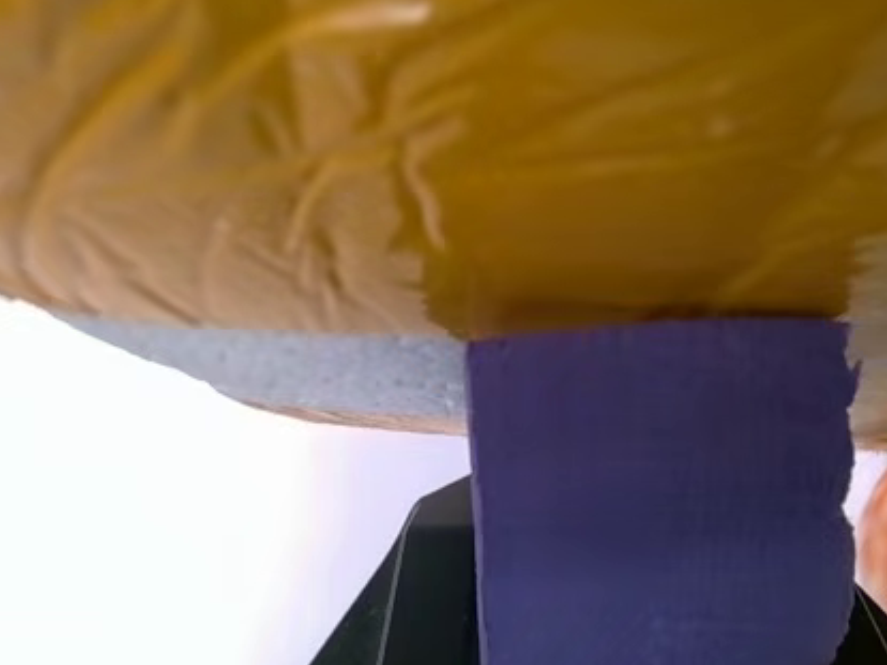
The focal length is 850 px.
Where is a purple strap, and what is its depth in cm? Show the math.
Pixel: (661, 601)
Opposite edges: (480, 615), (852, 597)
Span in pixels = sqrt((852 - 480)^2 + (615 - 597)^2) = 372 px
Physical span ≈ 2.7 cm
Distance from the camera = focal length * physical span / span in pixels = 850 * 2.7 / 372 = 6.2 cm
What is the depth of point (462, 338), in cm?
6.4
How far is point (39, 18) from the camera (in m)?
0.044
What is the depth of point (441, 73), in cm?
4.6
